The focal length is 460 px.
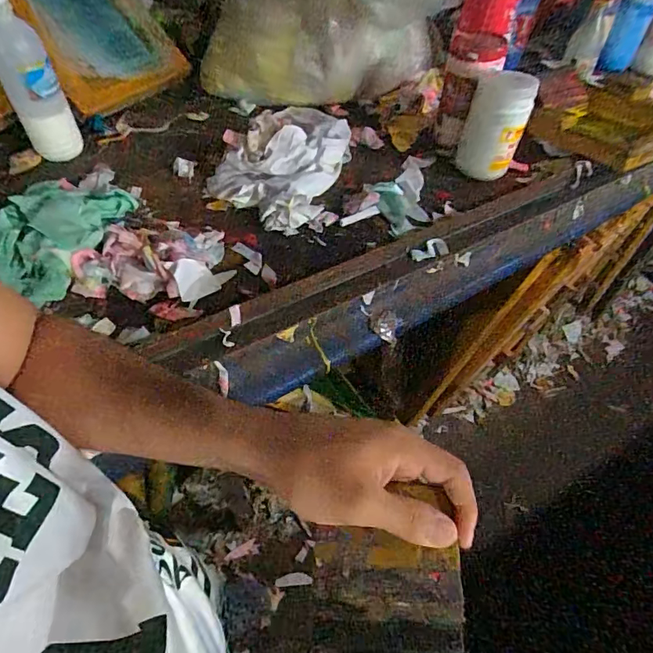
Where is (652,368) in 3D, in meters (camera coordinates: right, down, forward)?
(1.330, 0.171, 1.852)

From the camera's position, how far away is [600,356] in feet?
6.163

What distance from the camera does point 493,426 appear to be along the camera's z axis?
5.505 feet

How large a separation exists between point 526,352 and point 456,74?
1.329 m

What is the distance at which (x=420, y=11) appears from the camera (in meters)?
0.870

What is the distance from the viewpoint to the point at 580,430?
5.385ft

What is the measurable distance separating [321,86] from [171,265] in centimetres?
56.9

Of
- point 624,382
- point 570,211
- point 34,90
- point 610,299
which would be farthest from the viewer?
point 610,299

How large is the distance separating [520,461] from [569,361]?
53.8 cm

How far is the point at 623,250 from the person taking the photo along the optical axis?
149.0cm

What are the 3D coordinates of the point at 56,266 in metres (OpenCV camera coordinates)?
(-0.363, -0.080, 0.621)

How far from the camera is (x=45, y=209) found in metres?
0.651

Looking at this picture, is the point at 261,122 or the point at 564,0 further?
the point at 564,0

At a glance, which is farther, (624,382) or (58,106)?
(624,382)

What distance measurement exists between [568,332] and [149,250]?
1.830 metres

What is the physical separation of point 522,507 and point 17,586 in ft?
4.801

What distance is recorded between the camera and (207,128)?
0.939m

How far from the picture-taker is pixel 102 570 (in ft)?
1.005

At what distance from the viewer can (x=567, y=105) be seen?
949 mm

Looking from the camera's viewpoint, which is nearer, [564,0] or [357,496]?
[357,496]

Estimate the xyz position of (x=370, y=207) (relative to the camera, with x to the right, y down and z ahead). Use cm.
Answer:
(7.4, -19.9, 76.7)

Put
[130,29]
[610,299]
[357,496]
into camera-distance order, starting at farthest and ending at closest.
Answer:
[610,299] > [130,29] > [357,496]

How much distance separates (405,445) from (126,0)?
3.902 ft
